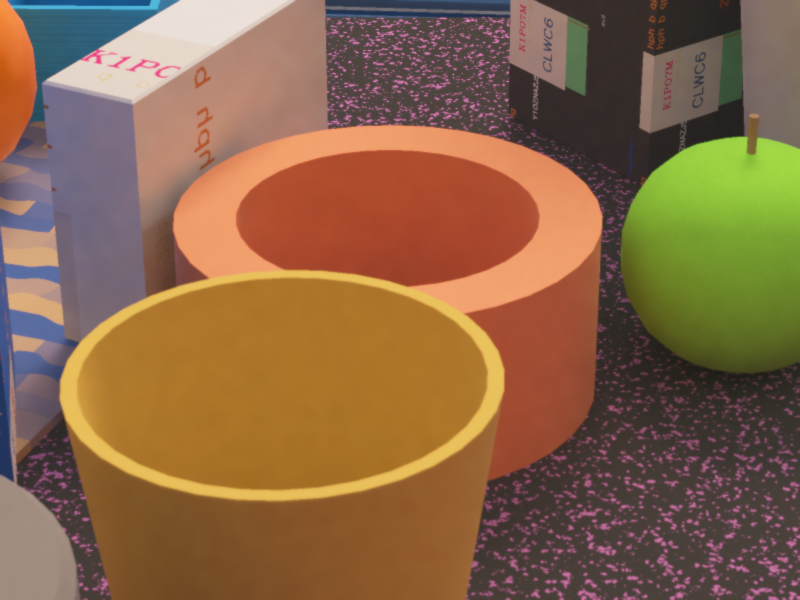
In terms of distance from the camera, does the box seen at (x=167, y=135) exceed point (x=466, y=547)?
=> Yes
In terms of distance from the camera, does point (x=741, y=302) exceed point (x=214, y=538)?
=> Yes
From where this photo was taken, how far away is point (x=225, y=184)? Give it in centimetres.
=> The camera is 56.4 cm from point (x=225, y=184).
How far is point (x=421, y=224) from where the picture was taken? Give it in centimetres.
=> It's about 59.2 cm away.
